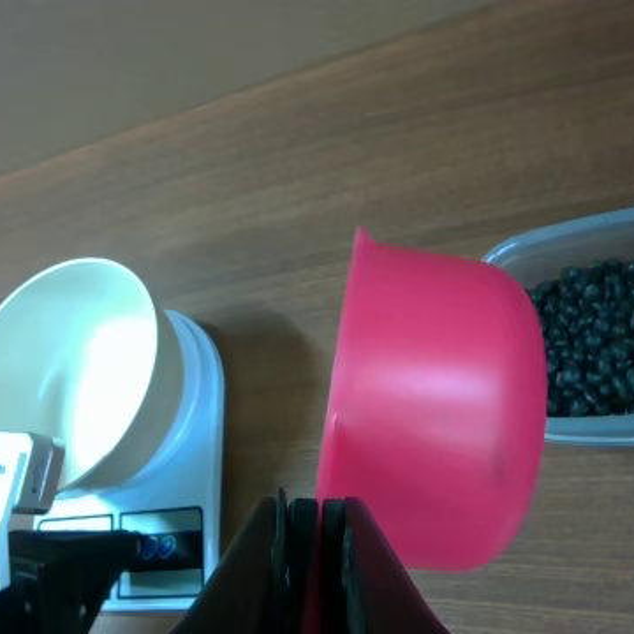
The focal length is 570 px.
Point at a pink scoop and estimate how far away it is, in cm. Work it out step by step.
Location: (434, 430)
Endpoints: (332, 390), (542, 422)
Apparent size = sqrt((542 - 332)^2 + (422 - 390)^2) = 212 px
Physical size: about 4.3 cm
Distance from the camera = focal length * physical size / apparent size = 570 * 4.3 / 212 = 11.6 cm
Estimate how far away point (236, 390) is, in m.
0.432
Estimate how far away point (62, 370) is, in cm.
44.1
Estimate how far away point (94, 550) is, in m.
0.339
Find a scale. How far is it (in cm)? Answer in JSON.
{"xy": [164, 508], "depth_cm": 38.5}
